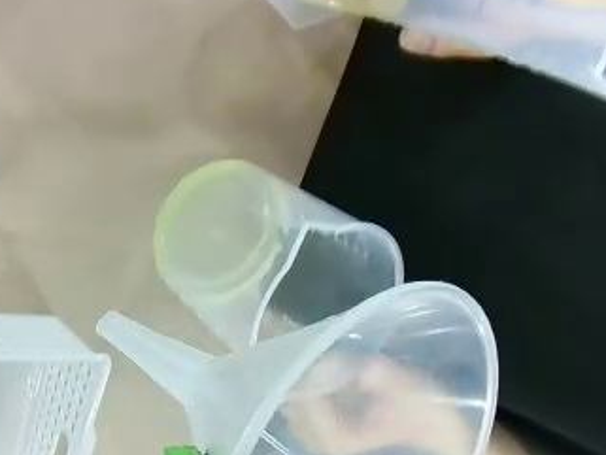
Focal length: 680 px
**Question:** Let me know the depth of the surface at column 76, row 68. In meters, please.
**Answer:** 0.416m

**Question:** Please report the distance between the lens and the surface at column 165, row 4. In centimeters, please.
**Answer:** 43.7cm

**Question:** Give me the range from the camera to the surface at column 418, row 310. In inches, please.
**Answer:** 6.1in

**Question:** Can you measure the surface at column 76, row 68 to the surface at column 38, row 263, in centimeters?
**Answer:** 13.8cm

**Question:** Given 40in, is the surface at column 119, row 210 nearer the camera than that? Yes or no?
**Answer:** yes

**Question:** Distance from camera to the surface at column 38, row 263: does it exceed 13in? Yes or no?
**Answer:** yes

